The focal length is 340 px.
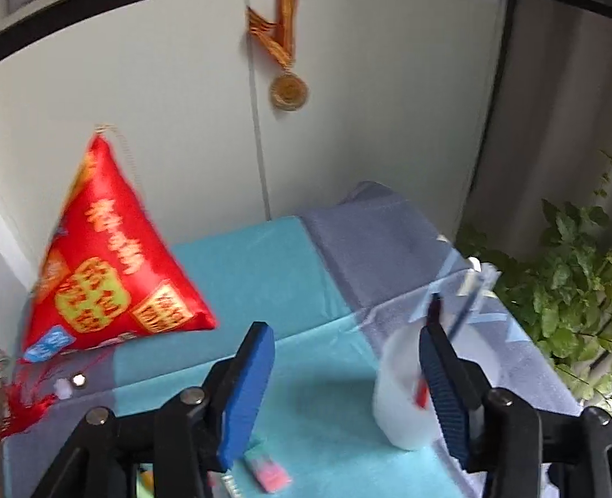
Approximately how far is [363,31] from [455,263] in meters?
0.41

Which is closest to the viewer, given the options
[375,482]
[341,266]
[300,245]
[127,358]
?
[375,482]

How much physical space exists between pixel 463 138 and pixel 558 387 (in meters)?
0.64

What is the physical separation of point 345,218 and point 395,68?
334 mm

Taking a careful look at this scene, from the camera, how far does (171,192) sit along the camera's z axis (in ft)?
1.91

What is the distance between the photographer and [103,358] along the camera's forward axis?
30.3cm

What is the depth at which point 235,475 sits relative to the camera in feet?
0.74

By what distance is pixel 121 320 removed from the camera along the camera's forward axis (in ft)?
0.87

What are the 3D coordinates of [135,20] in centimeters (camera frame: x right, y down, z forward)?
(-26.4, -32.7, 37.1)

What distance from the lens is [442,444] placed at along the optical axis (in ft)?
0.75

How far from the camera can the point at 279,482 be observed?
213 mm

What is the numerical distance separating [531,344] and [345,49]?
0.52 metres

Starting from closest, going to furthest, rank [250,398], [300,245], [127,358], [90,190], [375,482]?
1. [250,398]
2. [375,482]
3. [90,190]
4. [127,358]
5. [300,245]

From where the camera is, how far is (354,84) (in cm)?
55.7

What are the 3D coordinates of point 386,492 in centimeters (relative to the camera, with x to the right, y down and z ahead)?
(5.5, 18.7, 20.7)

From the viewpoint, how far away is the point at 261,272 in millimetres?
384

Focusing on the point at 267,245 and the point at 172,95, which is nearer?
the point at 267,245

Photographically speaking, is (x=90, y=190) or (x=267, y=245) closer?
(x=90, y=190)

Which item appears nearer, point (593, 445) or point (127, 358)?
point (593, 445)

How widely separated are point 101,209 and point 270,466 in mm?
243

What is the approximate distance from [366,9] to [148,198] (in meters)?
0.50

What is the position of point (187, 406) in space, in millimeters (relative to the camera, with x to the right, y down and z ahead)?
(-30, 38, 74)

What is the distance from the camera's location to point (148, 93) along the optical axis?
45.3 centimetres
